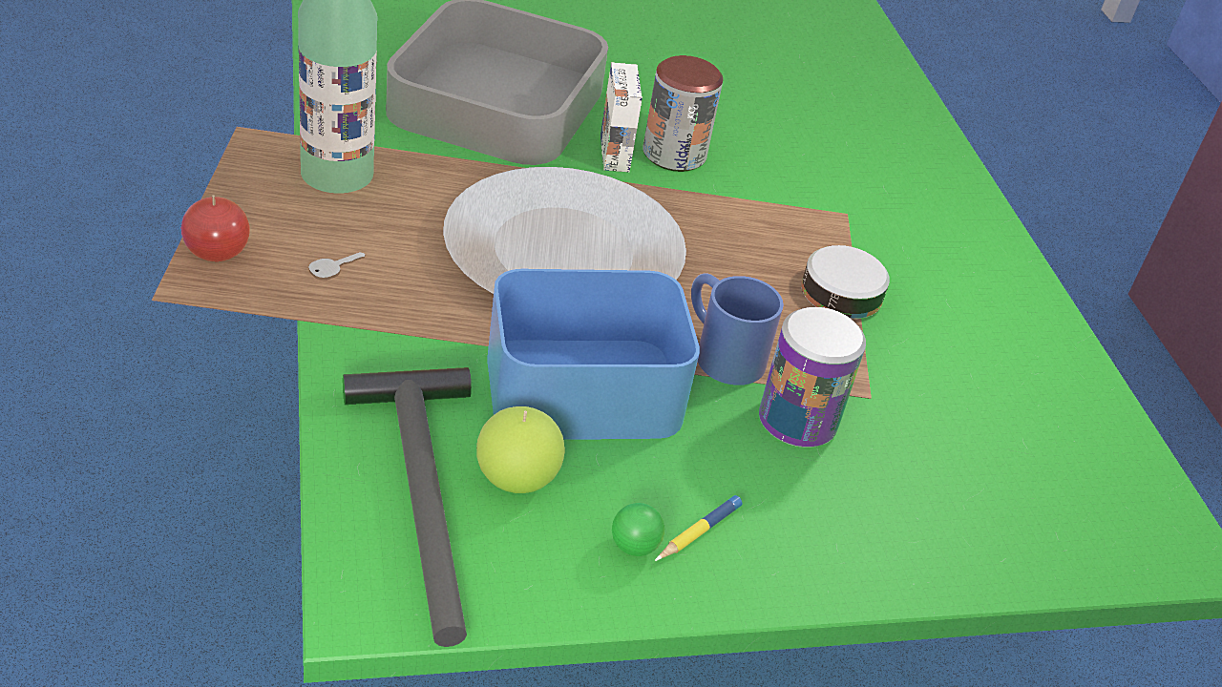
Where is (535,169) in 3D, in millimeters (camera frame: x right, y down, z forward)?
(-82, -187, 1489)

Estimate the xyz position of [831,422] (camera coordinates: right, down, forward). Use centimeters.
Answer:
(19.6, 7.0, 123.1)

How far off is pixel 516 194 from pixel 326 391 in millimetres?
349

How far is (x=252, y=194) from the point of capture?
142.2 cm

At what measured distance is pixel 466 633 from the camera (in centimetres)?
102.8

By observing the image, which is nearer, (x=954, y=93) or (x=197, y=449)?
(x=197, y=449)

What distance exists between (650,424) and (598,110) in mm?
545

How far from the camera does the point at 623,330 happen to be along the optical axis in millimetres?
1313

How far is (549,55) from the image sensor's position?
5.540 feet

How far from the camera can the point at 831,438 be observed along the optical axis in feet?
4.107

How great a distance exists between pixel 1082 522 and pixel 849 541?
222mm

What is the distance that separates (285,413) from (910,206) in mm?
974

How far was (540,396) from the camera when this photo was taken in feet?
3.858

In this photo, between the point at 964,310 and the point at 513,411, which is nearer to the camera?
the point at 513,411

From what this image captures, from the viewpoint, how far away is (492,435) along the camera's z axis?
1.127m

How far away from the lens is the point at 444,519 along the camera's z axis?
3.617 feet

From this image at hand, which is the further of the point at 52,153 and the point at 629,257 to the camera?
the point at 52,153
